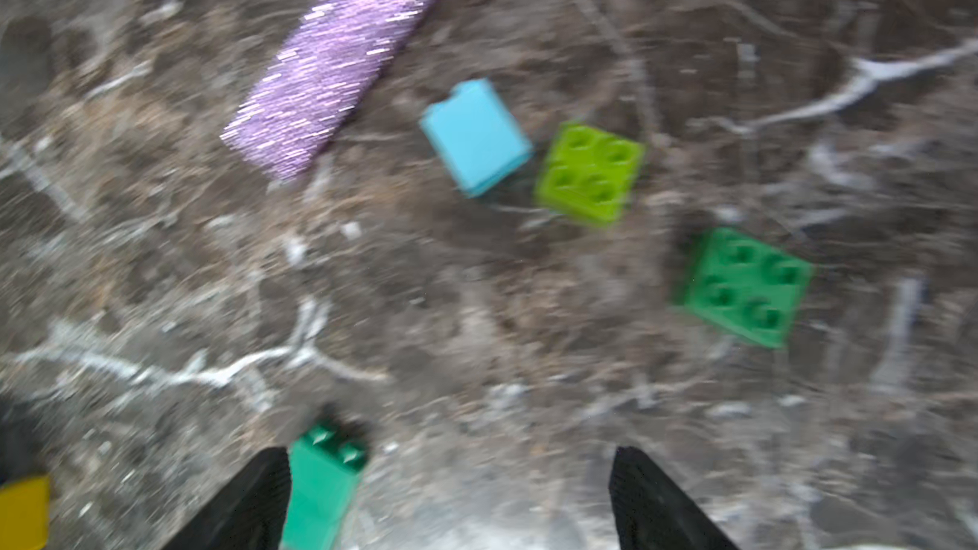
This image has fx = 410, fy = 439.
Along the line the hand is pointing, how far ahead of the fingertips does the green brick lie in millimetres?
Approx. 45mm.
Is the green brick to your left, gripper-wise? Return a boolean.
true
